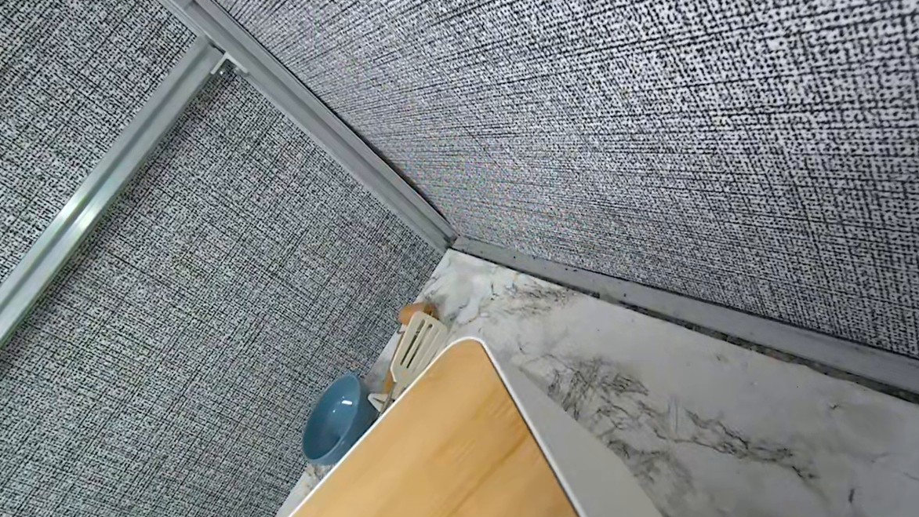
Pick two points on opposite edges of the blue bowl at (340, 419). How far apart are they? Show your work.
Actual span ≈ 11.2 cm
Opposite edges: (305, 457), (363, 390)
Span in the image = √((363 - 305)² + (457 - 390)²) = 89 px
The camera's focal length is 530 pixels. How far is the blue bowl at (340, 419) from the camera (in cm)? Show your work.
Distance = focal length × actual span / span in the image = 530 × 11.2 / 89 = 66.7 cm
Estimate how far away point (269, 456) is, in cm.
79.2
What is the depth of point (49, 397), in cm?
63.5
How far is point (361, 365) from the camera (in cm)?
84.6
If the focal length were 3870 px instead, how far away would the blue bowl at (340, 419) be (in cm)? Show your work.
Distance = focal length × actual span / span in the image = 3870 × 11.2 / 89 = 487.0 cm
